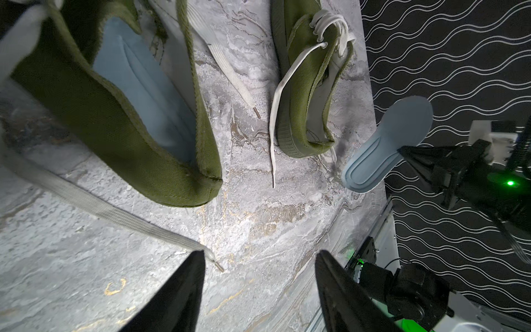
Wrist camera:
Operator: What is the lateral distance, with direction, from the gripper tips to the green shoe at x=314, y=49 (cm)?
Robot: right by 6.4 centimeters
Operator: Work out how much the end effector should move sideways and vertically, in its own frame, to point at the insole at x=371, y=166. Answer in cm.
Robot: right by 19.6 centimeters, then down by 7.5 centimeters
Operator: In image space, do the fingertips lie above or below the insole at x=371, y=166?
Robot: below
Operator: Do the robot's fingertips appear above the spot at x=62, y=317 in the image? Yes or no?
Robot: yes
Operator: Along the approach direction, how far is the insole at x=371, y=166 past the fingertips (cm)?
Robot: around 22.6 centimeters
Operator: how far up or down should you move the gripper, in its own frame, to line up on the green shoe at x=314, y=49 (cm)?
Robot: up by 9.6 centimeters
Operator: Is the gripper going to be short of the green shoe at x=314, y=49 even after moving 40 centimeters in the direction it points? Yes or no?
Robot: no
